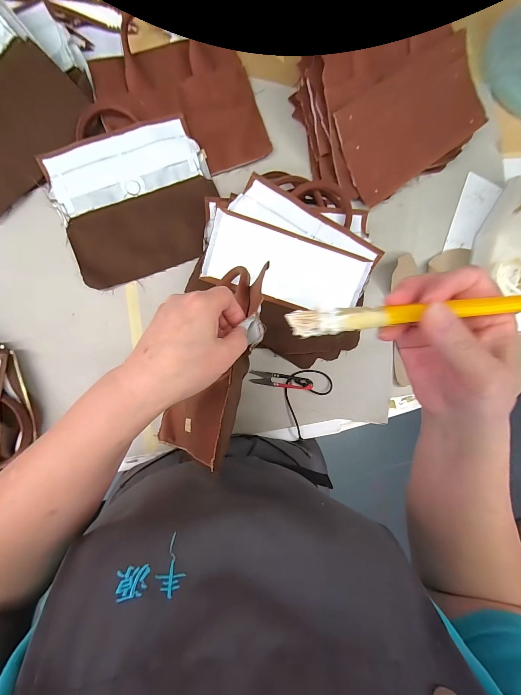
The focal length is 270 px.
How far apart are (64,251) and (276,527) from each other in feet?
1.61

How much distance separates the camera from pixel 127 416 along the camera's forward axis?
0.19m

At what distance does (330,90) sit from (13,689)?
633 millimetres

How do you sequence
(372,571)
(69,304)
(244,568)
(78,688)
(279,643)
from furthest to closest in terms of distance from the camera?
(69,304), (372,571), (244,568), (279,643), (78,688)

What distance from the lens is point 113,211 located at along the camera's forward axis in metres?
0.45

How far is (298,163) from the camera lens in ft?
1.54

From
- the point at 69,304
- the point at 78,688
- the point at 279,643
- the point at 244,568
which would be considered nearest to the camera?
the point at 78,688

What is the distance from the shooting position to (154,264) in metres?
0.46

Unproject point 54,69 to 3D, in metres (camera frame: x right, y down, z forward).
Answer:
(-0.306, -0.413, 0.406)

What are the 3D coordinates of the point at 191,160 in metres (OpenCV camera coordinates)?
(-0.113, -0.308, 0.449)

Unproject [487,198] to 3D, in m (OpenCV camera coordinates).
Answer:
(0.417, -0.273, 0.503)

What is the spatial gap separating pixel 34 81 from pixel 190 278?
359 millimetres

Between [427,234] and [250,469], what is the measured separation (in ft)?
1.64

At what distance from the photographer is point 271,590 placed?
17.1cm

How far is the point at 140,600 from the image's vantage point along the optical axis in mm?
150

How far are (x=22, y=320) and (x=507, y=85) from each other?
3.000ft

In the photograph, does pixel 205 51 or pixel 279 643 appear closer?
pixel 279 643

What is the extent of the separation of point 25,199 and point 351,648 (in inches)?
25.79

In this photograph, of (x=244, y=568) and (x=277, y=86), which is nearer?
(x=244, y=568)

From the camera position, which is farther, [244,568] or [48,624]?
[244,568]

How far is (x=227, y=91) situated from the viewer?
1.484 feet

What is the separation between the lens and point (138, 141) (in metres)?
0.43

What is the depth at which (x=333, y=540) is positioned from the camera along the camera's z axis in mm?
216
